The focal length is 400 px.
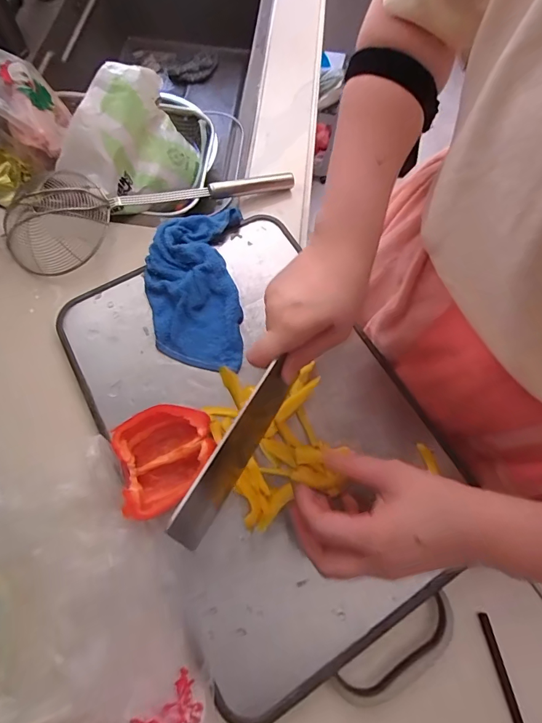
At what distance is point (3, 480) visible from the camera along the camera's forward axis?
0.403 meters

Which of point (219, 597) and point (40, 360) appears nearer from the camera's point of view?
point (219, 597)

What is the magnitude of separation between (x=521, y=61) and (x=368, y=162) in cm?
11.4

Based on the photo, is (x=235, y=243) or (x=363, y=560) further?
(x=235, y=243)

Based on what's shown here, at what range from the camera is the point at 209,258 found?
449 mm

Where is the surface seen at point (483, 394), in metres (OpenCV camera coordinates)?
(0.173, 0.023, 0.349)

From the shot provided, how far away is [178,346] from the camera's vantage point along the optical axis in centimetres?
42.8

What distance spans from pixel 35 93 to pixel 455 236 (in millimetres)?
516

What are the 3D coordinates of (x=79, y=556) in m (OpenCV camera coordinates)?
(-0.155, 0.153, 0.333)

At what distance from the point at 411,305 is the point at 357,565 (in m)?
0.220

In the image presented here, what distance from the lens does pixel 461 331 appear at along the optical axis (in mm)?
337

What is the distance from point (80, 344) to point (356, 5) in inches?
47.85

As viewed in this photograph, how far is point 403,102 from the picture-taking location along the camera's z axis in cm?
29.8

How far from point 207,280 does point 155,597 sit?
30.1 centimetres

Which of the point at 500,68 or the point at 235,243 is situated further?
the point at 235,243

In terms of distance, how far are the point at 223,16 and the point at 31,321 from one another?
2.912ft

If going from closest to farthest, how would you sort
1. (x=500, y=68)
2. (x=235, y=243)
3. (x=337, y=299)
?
1. (x=500, y=68)
2. (x=337, y=299)
3. (x=235, y=243)

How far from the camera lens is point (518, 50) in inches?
7.73

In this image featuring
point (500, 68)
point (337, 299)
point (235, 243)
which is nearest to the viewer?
point (500, 68)

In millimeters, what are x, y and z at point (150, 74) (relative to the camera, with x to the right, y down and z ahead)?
(-162, -387, 485)

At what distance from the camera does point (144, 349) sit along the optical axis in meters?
0.427

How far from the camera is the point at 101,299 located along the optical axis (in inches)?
17.19

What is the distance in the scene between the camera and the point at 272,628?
36.8cm
